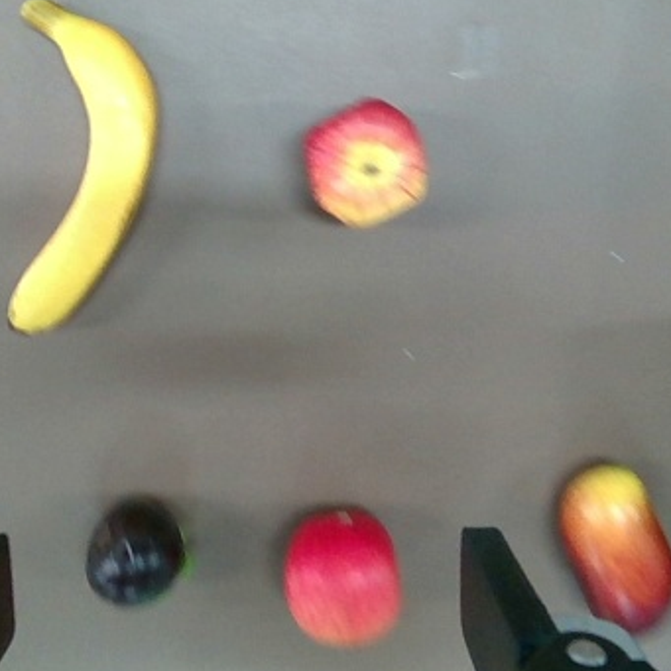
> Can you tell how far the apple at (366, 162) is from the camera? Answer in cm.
About 39.9 cm from the camera.
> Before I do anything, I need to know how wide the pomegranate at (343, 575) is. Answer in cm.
About 7.0 cm across.
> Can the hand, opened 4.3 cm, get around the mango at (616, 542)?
No.
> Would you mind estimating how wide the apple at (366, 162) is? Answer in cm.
My estimate is 6.3 cm.
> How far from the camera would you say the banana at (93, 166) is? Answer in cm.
About 42.1 cm.
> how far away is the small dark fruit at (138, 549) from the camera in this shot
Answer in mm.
About 459 mm from the camera.
